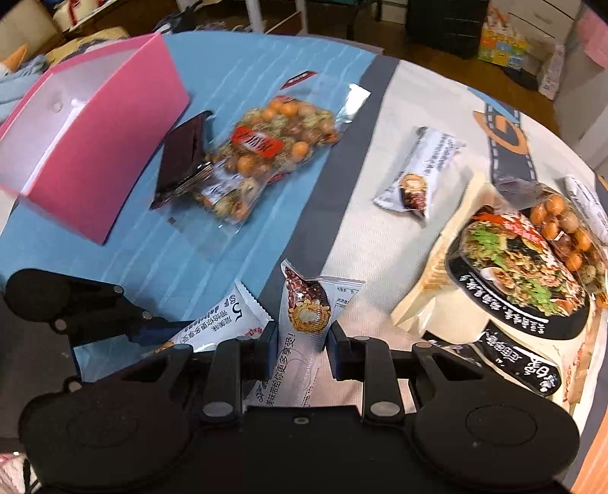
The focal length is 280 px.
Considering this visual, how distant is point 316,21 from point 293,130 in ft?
4.20

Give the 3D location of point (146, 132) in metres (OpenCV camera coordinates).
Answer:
(-0.164, -0.140, 0.245)

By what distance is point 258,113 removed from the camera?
0.24m

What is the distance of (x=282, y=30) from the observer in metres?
0.82

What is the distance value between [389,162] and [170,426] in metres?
0.25

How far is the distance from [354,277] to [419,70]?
30.9 centimetres

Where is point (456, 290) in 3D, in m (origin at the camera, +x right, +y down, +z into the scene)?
(0.093, 0.016, 0.152)

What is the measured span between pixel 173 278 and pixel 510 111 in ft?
1.48

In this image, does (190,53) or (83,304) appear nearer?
(83,304)

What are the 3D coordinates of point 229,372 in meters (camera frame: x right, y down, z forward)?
(-0.020, 0.031, 0.075)

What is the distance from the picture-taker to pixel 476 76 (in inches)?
35.03

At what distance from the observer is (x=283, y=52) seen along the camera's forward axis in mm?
309

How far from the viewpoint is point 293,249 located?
216 millimetres

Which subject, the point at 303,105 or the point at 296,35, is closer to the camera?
the point at 303,105

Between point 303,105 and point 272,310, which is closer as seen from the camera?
point 272,310

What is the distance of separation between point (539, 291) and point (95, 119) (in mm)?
364

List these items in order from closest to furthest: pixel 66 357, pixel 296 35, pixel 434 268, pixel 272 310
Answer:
pixel 66 357 → pixel 434 268 → pixel 272 310 → pixel 296 35

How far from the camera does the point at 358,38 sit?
99.4 centimetres

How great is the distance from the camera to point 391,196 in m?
0.21

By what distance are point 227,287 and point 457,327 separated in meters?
0.16

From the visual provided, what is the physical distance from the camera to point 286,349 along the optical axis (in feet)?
0.44

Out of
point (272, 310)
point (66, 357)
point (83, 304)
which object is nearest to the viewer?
point (66, 357)

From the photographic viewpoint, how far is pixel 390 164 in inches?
9.20
